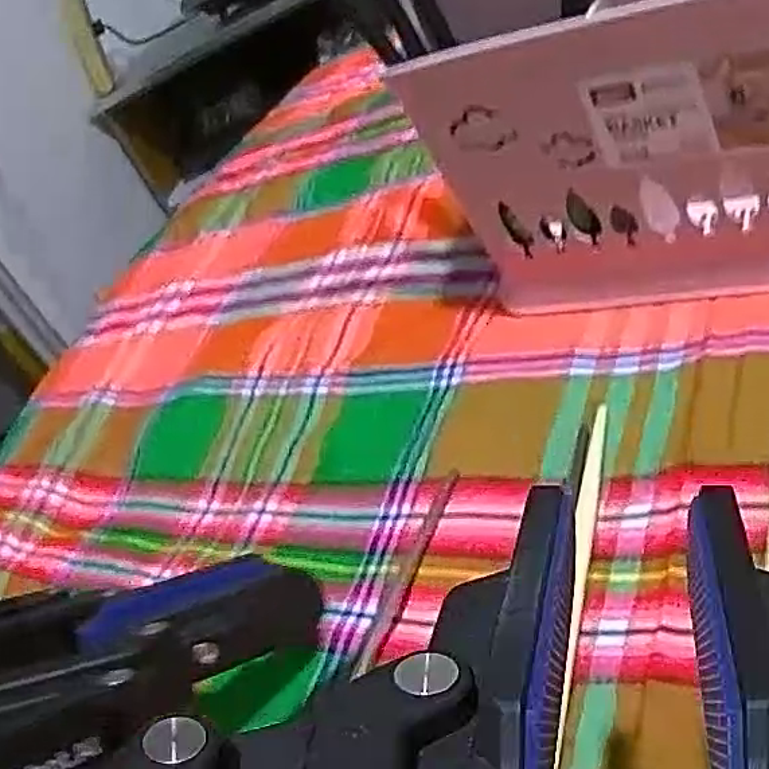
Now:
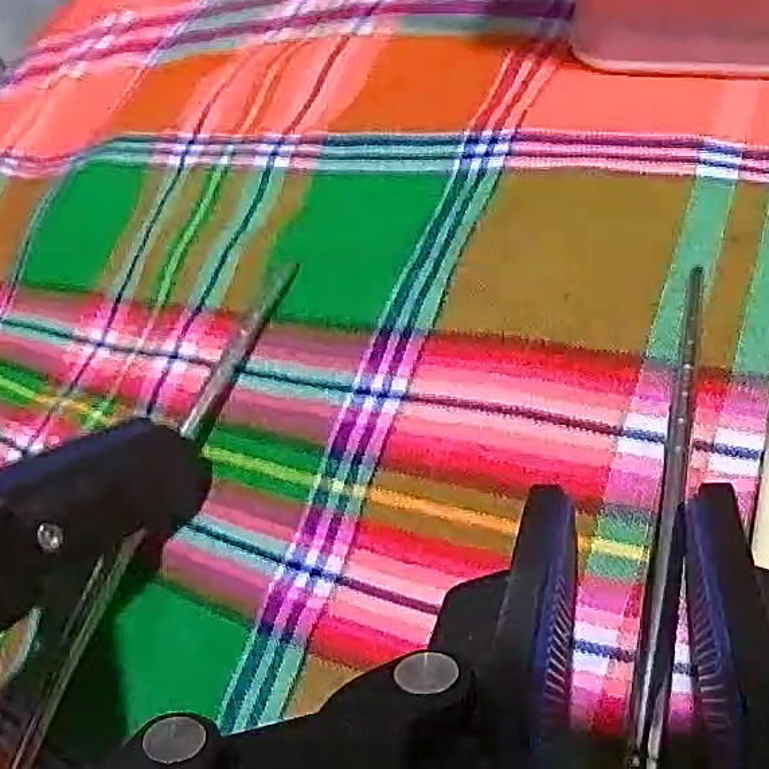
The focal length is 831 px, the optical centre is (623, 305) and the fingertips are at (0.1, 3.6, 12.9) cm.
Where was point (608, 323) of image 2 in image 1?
[519, 467]
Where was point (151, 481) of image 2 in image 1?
[285, 608]
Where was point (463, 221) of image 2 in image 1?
[437, 417]
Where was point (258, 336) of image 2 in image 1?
[318, 495]
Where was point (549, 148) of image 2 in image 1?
[486, 368]
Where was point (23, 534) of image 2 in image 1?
[183, 650]
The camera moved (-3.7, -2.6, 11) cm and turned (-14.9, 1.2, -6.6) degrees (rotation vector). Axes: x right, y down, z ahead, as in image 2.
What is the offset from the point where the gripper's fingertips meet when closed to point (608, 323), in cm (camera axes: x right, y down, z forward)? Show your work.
In image 1: (519, 467)
Lens distortion: small
Without the rotation = (519, 467) rotated by (14.9, -1.2, 6.6) degrees = (498, 236)
Parallax in x = 498 - 608 = -110 px
Pixels from centre = 498 - 623 = -125 px
Depth = (focal length * move right - pixels from centre * move ahead) / parallax = (831 * (-3.7) - (-125) * 11) / (-110) = (-3074.7 - (-1375)) / (-110) = -1699.7 / (-110) = 15.5 cm
Right of the camera = (x - centre x) * depth / focal length = (608 - 623) * 15.5 / 831 = -0.3 cm
Down from the camera = (y - centre y) * depth / focal length = (323 - 305) * 15.5 / 831 = 0.3 cm
Offset = (right, down, depth) - fingertips = (-0.3, 0.3, 15.5) - (0.1, 3.6, 12.9) = (-0.4, -3.3, 2.6) cm
Would closing now pinch that exact spot? no
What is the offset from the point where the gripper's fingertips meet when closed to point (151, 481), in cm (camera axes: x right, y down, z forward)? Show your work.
In image 1: (285, 608)
Lens distortion: too large to triangulate
Depth ≈ 13.8 cm
Right of the camera ≈ -9.1 cm
Down from the camera ≈ 3.4 cm
Offset = (right, down, depth) - fingertips = (-9.1, 3.4, 13.8) - (0.1, 3.6, 12.9) = (-9.2, -0.2, 0.9) cm
Would closing now pinch that exact spot? no
